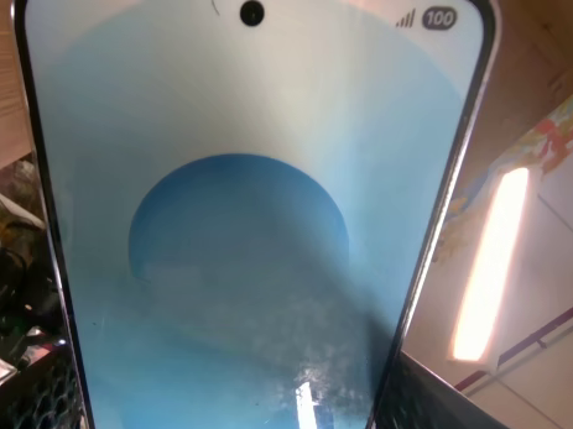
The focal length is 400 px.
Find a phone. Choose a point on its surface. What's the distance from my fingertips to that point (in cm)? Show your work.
Where the fingertips would meet: at (227, 365), depth: about 9.5 cm
Phone: at (250, 124), depth: about 6.2 cm
Ahead = object depth - fingertip depth = 6.2 - 9.5 = -3.3 cm
Right of the fingertips: about 0.4 cm
Down from the fingertips: about -4.9 cm
Distance = sqrt(ahead^2 + right^2 + down^2) = sqrt((-3.3)^2 + 0.4^2 + (-4.9)^2) = 5.9 cm
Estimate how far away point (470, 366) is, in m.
2.56
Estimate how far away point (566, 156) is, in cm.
225.2
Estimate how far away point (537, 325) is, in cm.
234.6
